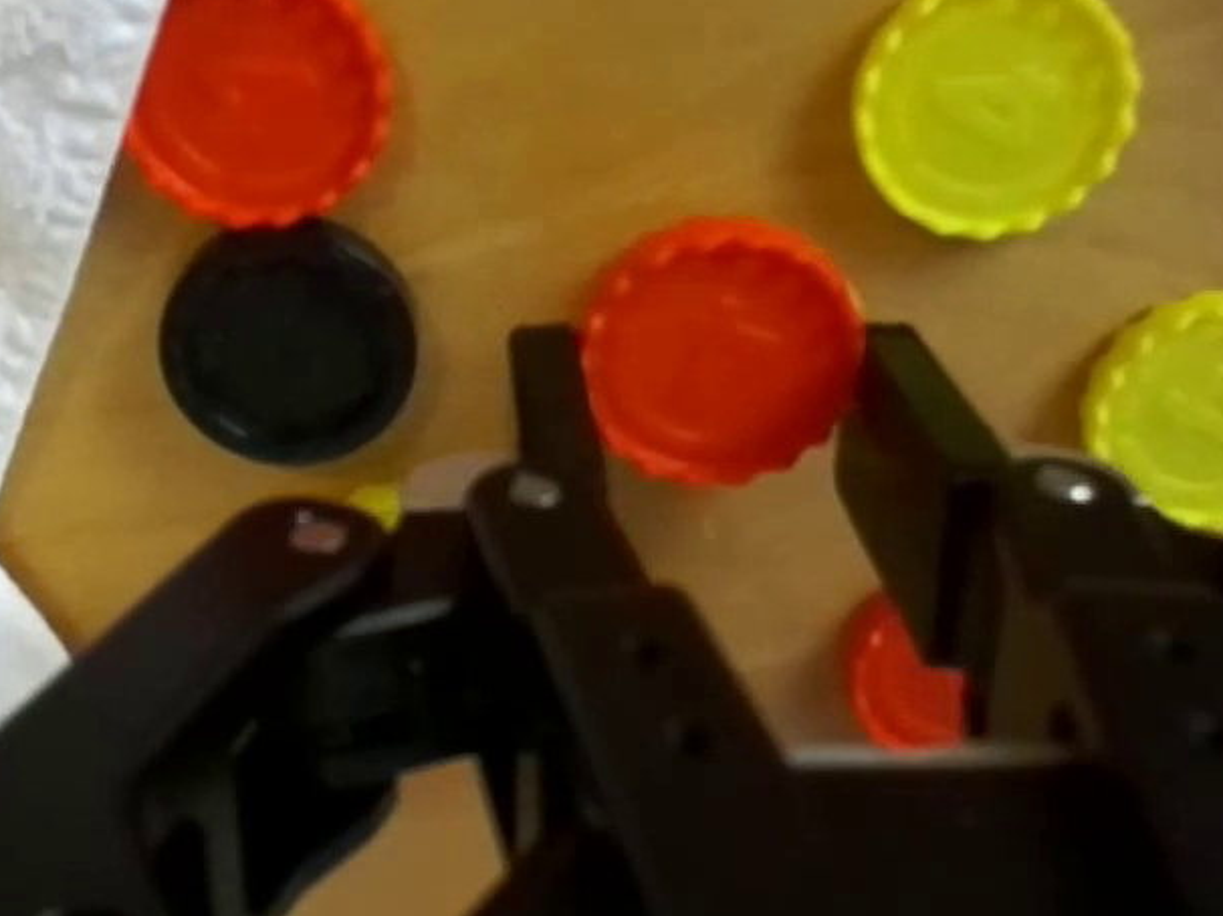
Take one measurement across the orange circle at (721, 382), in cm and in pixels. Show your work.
Physical span ≈ 3.3 cm
Opposite edges: (721, 218), (721, 485)
Span in pixels = 485 − 218 = 267 px
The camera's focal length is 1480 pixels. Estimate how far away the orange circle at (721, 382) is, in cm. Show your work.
Distance from the camera = focal length × physical span / span in pixels = 1480 × 3.3 / 267 = 18.3 cm
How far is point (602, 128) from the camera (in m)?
0.18
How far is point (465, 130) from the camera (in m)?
0.18
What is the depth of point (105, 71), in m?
0.16
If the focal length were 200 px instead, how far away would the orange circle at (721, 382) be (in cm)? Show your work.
Distance from the camera = focal length × physical span / span in pixels = 200 × 3.3 / 267 = 2.5 cm
